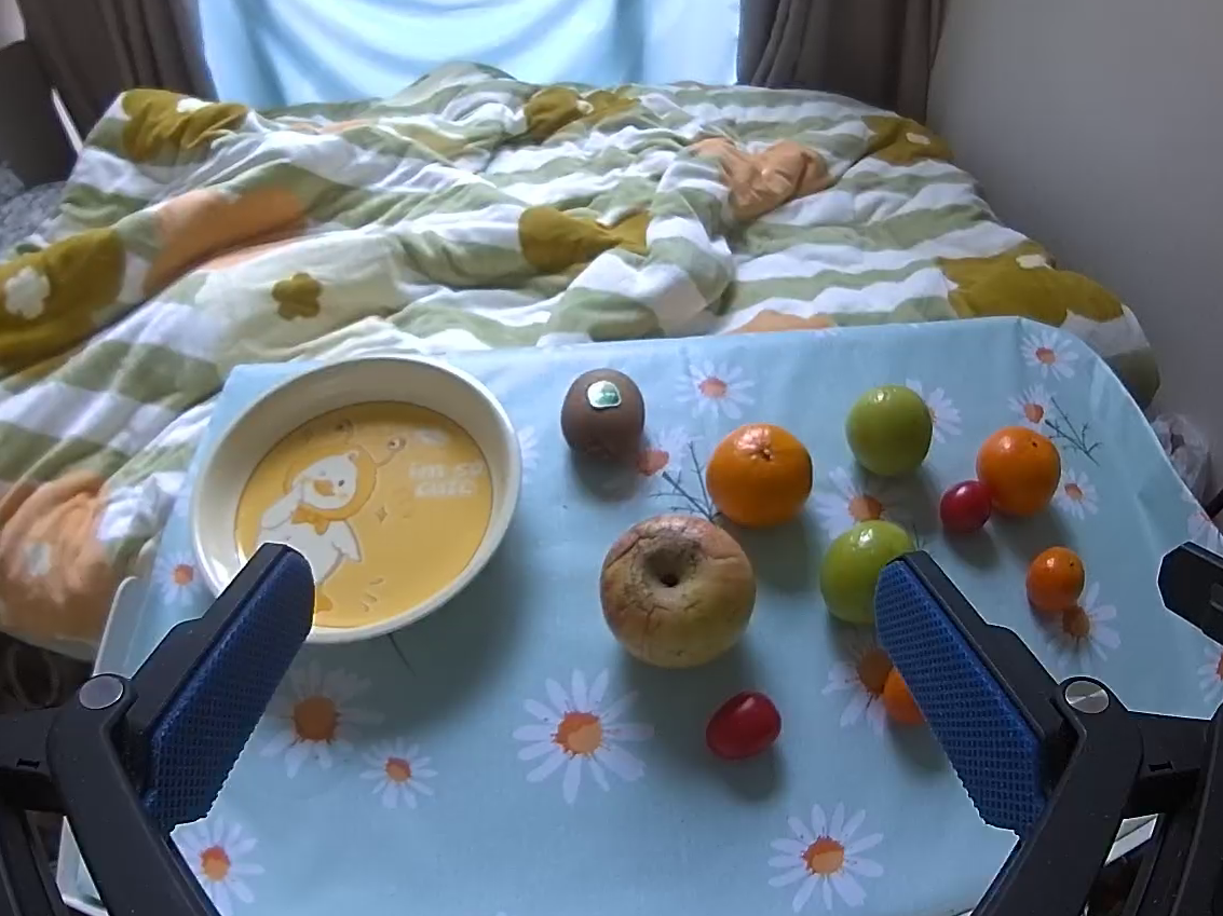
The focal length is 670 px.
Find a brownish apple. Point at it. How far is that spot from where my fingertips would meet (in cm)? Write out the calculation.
Where the fingertips would meet: at (596, 534), depth ≈ 13.1 cm
Brownish apple: at (676, 589), depth ≈ 28.1 cm
Ahead = object depth − fingertip depth = 28.1 − 13.1 = 15.0 cm
Right of the fingertips ≈ 3.5 cm
Down from the fingertips ≈ 6.7 cm
Distance = √(ahead² + right² + down²) = √(15.0² + 3.5² + 6.7²) = 16.8 cm
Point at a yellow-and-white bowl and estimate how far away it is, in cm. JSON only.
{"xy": [357, 497], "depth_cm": 37.4}
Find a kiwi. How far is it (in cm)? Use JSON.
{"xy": [600, 411], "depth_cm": 38.6}
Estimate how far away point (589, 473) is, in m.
0.395
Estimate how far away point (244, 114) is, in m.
0.947
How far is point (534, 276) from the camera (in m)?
0.844
